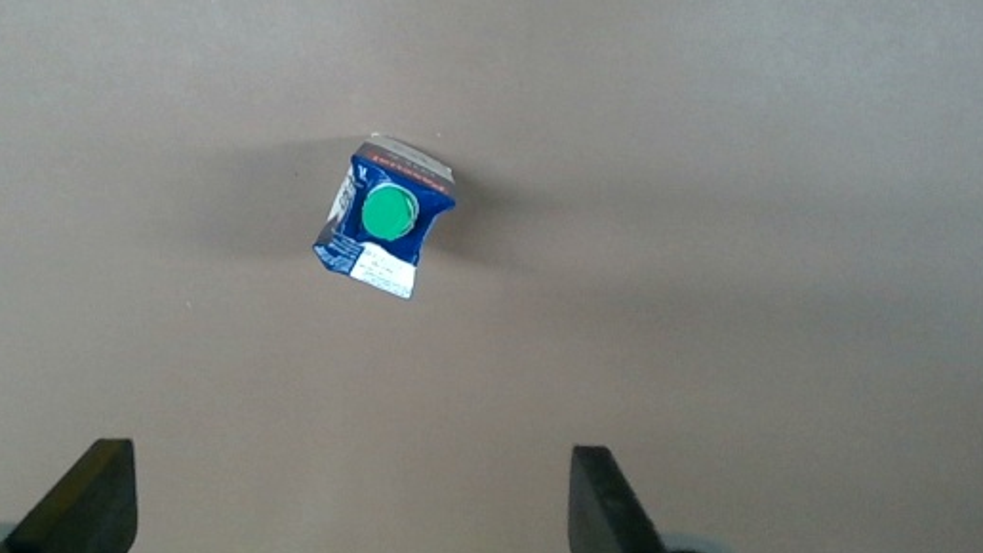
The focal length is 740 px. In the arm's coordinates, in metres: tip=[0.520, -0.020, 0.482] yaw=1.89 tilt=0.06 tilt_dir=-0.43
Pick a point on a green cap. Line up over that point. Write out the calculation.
Green cap: pixel (387, 216)
Where the gripper would land: (401, 246)
Offset right in the picture ≈ -0.008 m
Offset up in the picture ≈ 0.021 m
Picture right, in the arm's axes = (cos(yaw), sin(yaw)) = (cos(1.89), sin(1.89)) = (-0.314, 0.949)
Picture up, in the arm's axes = (-sin(yaw), cos(yaw)) = (-0.949, -0.314)
Move = offset right * picture right + offset up * picture up = -0.008 * (-0.314, 0.949) + 0.021 * (-0.949, -0.314) = (-0.017, -0.014) m
Goal = tip + move = (0.520, -0.020) + (-0.017, -0.014) = (0.503, -0.034) m
Distance to move = sqrt((-0.017)^2 + (-0.014)^2) = 0.022 m
Already lined up (within 0.02 m)? 0.022 >= 0.02, so no
